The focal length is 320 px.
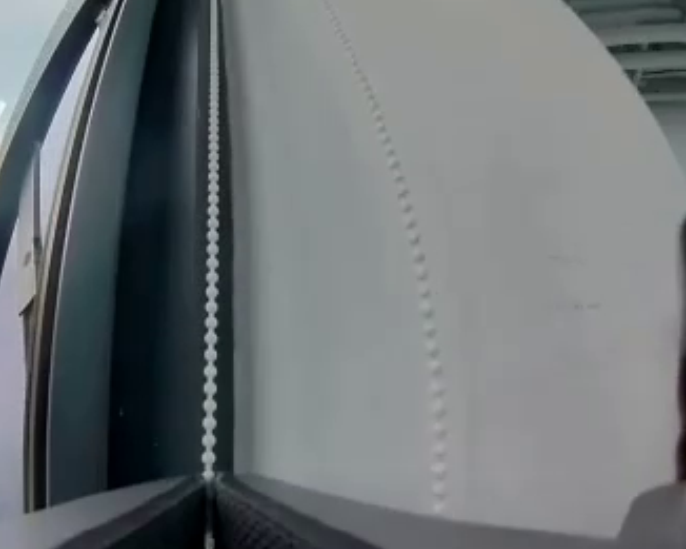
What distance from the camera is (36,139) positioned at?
0.656 ft

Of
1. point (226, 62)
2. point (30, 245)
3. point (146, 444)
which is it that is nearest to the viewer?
point (146, 444)

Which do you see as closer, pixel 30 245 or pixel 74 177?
pixel 74 177

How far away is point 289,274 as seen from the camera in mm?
160

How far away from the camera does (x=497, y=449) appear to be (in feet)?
0.38

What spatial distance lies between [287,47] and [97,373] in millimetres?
246

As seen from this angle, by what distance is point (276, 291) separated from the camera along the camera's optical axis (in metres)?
0.16

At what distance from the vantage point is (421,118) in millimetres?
165

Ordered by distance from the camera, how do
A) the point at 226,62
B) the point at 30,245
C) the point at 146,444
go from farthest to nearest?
1. the point at 226,62
2. the point at 30,245
3. the point at 146,444

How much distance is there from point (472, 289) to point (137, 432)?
0.16 meters

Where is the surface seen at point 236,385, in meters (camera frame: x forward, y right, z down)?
(0.148, -0.051, 0.056)

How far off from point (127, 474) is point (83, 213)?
0.13 metres

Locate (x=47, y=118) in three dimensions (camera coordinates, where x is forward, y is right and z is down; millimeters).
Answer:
(208, -263, -170)

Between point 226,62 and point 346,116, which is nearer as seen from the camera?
point 346,116

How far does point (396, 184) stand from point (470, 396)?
0.10 meters

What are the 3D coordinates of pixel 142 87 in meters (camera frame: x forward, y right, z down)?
(0.173, -0.121, -0.134)

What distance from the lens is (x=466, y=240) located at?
0.469 ft

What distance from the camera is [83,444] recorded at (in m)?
0.09

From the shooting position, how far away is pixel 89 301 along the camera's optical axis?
0.11 m

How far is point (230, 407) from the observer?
0.459ft

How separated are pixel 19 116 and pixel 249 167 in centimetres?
24.9

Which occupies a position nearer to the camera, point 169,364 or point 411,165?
point 169,364

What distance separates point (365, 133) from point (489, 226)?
0.253ft
